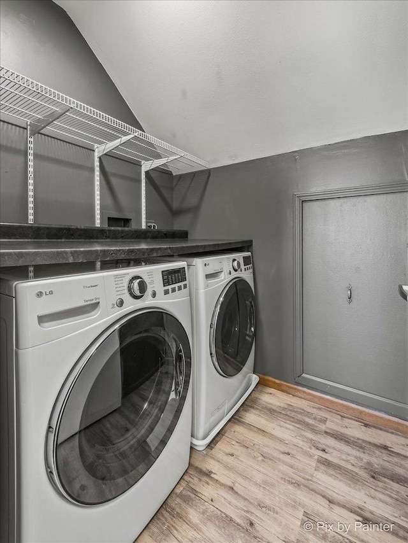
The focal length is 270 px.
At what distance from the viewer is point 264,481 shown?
1.23m

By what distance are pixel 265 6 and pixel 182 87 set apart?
630 millimetres

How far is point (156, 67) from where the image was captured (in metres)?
1.63

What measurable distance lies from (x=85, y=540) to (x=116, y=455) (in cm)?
21

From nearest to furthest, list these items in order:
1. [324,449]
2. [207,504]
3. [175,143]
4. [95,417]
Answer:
1. [95,417]
2. [207,504]
3. [324,449]
4. [175,143]

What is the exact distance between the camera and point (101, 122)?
5.29 feet

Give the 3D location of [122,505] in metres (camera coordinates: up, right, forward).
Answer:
(-0.76, -0.26, 0.88)

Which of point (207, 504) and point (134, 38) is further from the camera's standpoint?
point (134, 38)

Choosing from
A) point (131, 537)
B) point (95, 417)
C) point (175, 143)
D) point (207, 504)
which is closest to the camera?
point (95, 417)

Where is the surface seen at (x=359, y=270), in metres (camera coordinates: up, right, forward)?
(0.01, 0.97, 1.69)

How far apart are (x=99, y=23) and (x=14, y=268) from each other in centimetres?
155

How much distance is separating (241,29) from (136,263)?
1260 mm

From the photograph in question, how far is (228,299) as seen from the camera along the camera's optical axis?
1.52 metres

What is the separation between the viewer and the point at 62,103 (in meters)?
1.18

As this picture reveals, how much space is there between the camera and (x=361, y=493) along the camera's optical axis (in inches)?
46.5

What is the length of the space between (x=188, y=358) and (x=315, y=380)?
117 centimetres

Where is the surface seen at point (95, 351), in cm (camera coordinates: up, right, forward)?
(-22, -30, 76)

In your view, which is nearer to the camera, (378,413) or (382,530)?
(382,530)

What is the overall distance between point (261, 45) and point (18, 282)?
155cm

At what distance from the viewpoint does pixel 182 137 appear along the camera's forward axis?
204 cm

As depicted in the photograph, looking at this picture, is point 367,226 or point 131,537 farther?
point 367,226

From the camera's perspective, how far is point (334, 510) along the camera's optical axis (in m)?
1.10

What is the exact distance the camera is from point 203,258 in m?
1.35
